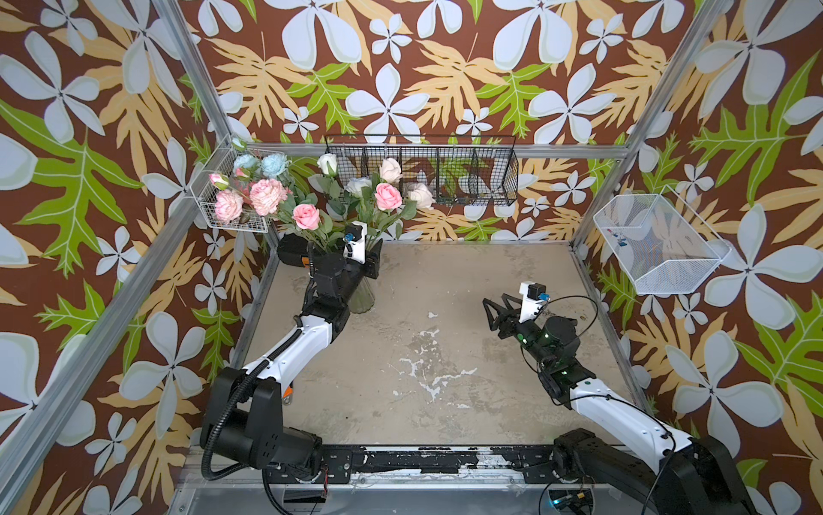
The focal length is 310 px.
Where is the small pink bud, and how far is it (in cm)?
(219, 180), 58.3 cm
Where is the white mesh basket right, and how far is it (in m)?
(662, 248), 0.834 m
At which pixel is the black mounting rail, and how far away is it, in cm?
(329, 464), 75.4 cm
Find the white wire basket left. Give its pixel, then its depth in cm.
(238, 189), 63.2 cm
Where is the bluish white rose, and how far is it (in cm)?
(354, 185), 81.4 cm
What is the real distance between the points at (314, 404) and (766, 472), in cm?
96.8
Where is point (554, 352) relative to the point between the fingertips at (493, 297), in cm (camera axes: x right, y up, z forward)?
7.9, -9.8, -16.7
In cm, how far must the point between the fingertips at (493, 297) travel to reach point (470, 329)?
22.2
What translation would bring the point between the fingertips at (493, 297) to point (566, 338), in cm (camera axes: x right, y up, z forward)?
8.8, -6.4, -19.8
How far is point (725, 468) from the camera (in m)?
0.42
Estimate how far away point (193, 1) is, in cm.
69.8
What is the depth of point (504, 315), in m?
0.71
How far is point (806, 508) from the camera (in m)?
0.53
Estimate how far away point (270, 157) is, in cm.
73.7
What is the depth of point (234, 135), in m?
0.93
